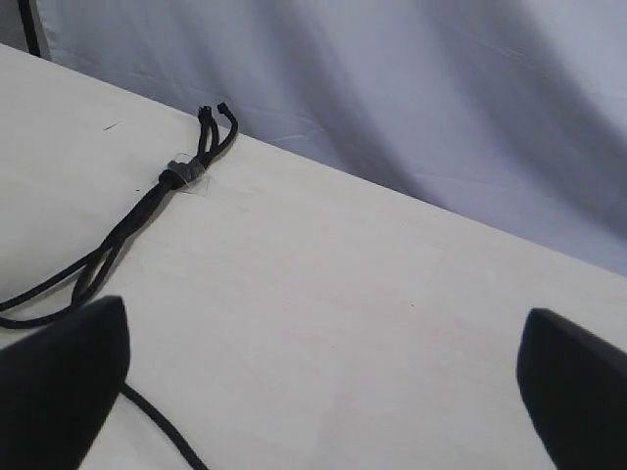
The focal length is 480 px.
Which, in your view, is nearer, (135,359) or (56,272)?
(135,359)

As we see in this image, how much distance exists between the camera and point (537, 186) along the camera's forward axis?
84.9cm

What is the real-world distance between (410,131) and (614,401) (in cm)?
81.4

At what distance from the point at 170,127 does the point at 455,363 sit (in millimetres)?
409

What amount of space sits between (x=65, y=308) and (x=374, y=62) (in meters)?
0.625

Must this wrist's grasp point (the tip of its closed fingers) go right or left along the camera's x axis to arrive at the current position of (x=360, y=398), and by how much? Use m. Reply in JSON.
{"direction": "right", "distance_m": 0.035}

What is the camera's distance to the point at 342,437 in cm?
35.7

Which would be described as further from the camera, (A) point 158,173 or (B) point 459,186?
(B) point 459,186

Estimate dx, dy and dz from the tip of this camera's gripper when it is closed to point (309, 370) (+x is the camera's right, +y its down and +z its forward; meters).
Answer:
(-0.005, 0.090, 0.270)

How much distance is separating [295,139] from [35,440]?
91.2cm

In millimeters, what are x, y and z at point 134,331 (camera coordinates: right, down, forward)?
(-142, 92, 387)

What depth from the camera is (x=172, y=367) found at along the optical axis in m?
0.371

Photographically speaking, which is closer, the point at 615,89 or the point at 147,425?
the point at 147,425

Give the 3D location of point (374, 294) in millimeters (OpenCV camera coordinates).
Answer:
(59, 74, 457)

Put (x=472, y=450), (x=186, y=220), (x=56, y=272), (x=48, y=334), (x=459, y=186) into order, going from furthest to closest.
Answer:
(x=459, y=186) > (x=186, y=220) > (x=56, y=272) > (x=472, y=450) > (x=48, y=334)

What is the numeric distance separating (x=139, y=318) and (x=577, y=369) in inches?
14.14

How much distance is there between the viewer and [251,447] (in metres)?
0.340

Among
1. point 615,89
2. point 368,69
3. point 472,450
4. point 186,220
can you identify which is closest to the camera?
point 472,450

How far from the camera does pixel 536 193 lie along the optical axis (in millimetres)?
855

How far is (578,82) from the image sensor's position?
704 millimetres

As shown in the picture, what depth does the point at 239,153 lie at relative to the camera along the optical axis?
0.572 m

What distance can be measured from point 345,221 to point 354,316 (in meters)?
0.121

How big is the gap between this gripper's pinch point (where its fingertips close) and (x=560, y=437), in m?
0.055

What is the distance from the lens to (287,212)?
51.5 cm

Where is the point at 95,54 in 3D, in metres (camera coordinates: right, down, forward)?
(-0.470, -0.351, 1.053)

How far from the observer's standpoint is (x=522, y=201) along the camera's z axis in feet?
2.859

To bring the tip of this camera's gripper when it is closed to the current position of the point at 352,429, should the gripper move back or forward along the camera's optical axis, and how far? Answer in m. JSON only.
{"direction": "forward", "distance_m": 0.243}
